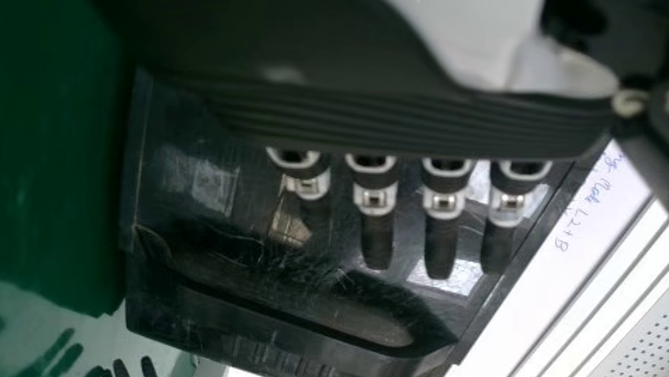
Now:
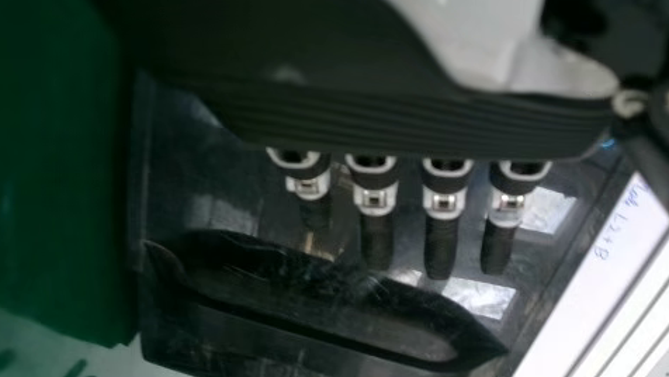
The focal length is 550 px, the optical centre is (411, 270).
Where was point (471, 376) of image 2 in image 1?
[424, 361]
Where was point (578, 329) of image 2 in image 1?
[535, 317]
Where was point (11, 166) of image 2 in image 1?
[24, 161]
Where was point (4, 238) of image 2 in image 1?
[14, 224]
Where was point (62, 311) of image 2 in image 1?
[58, 286]
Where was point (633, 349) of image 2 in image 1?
[587, 339]
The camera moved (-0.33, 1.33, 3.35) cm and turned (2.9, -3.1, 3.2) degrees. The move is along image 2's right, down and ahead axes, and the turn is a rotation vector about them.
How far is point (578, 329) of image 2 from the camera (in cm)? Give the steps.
In image 1: (535, 317)
Lens distortion: small
With the camera's turn undone = (535, 317) rotated by (-2.9, 3.1, -3.2) degrees = (571, 338)
Parallax in y = 338 - 329 = 9 px, too small to triangulate
Depth ≈ 71.4 cm
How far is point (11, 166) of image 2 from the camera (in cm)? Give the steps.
In image 1: (24, 161)
Lens distortion: too large to triangulate
Depth ≈ 18.1 cm
